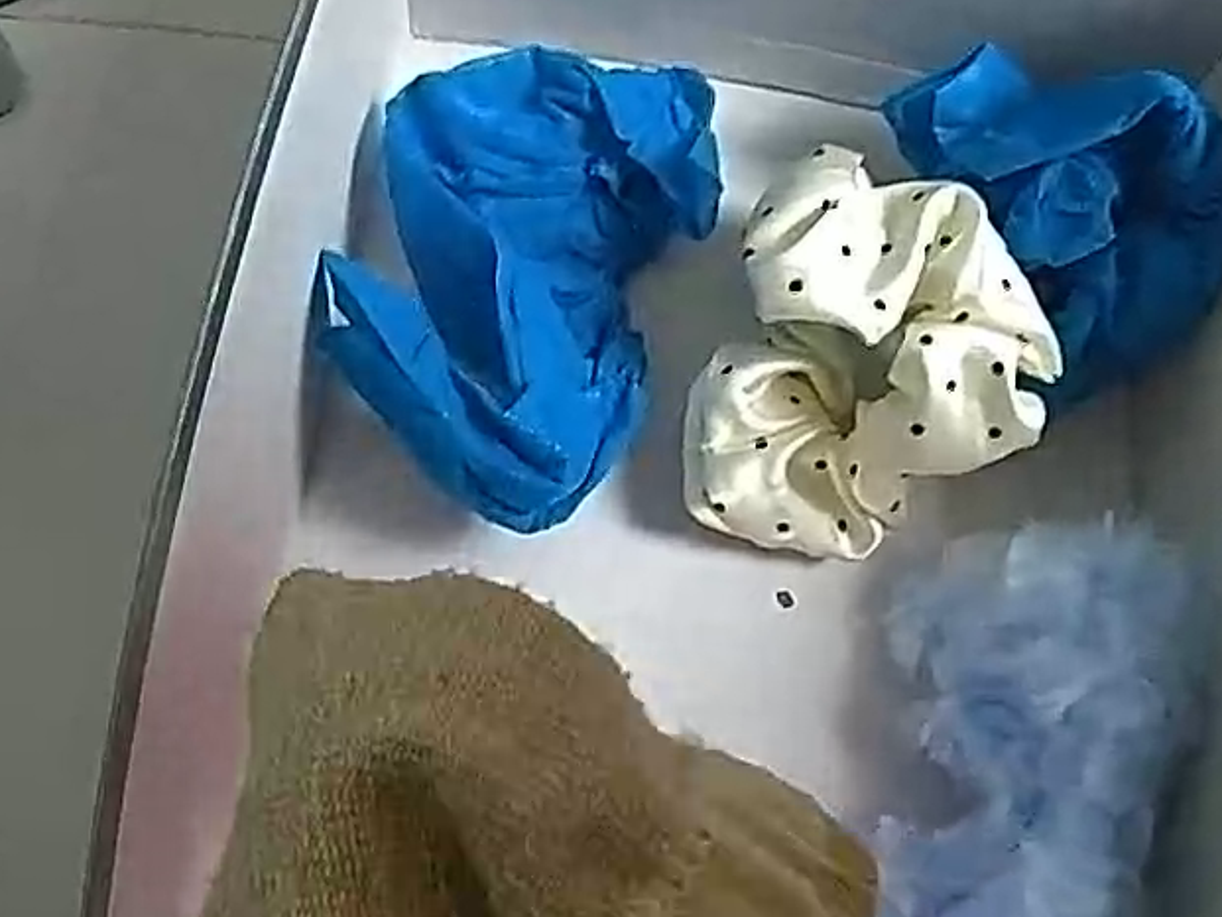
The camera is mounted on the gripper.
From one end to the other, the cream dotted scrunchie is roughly 8.2 centimeters.
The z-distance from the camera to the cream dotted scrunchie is 24.2 centimeters.
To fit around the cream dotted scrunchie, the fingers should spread 5.7 centimeters.
